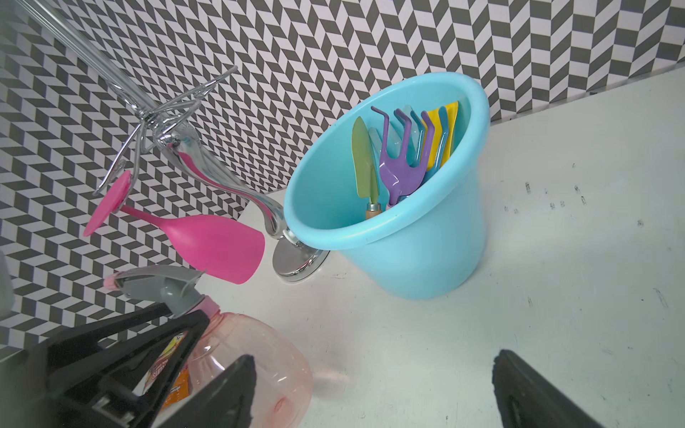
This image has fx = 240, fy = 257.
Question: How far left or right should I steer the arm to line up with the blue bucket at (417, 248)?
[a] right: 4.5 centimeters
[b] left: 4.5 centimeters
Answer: a

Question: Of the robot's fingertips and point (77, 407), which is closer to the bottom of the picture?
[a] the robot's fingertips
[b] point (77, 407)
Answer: b

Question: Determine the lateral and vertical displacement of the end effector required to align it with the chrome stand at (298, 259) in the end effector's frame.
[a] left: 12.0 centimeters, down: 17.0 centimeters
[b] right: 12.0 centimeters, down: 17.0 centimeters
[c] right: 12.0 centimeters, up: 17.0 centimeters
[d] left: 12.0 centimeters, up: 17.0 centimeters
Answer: a

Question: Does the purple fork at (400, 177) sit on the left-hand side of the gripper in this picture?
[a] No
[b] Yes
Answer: a

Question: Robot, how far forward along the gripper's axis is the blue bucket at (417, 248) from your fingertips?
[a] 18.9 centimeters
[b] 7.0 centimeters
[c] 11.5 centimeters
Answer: c

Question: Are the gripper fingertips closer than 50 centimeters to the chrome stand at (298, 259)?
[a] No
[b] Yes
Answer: b

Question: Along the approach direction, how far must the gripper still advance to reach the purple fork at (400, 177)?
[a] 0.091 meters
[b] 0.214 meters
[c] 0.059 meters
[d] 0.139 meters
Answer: b

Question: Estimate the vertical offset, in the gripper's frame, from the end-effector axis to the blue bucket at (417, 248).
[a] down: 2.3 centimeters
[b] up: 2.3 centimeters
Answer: a

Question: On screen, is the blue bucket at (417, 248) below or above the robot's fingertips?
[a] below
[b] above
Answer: b

